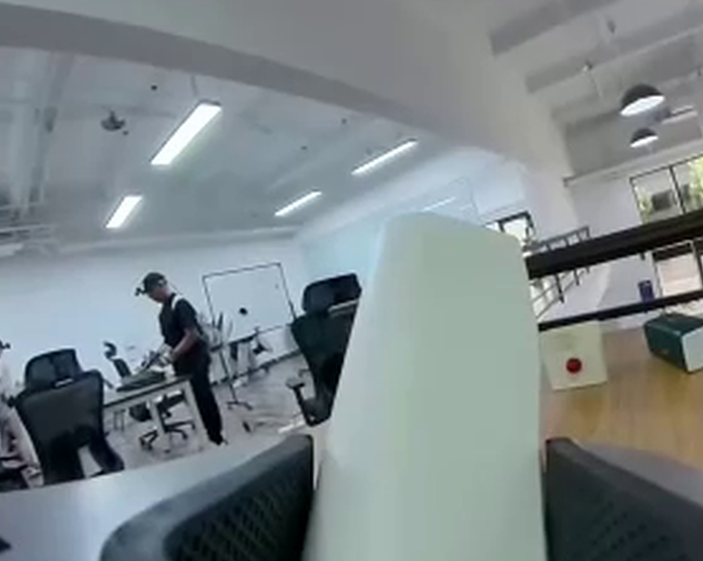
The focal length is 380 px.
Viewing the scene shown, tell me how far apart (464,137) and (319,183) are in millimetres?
3270

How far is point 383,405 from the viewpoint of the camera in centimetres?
9.7

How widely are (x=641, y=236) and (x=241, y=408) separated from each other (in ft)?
15.637

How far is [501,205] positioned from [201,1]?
5063 mm

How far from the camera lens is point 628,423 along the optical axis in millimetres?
467

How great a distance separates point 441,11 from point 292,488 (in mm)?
4251

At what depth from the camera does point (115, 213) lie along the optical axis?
5.332 meters

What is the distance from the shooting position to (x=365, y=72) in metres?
2.198

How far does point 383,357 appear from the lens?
4.05 inches

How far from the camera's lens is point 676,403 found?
1.478 feet

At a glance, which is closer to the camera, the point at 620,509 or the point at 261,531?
the point at 620,509

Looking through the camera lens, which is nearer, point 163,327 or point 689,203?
point 163,327

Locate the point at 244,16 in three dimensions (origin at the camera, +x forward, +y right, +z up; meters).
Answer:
(1.577, -0.544, 1.223)

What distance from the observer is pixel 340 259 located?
611.7 cm

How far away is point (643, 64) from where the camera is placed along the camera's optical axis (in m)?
3.994

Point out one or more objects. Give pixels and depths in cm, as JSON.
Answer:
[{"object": "white box", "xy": [428, 458], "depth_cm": 8.8}]

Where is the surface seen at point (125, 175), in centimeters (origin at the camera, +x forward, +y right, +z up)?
(508.1, -324.8, 143.6)
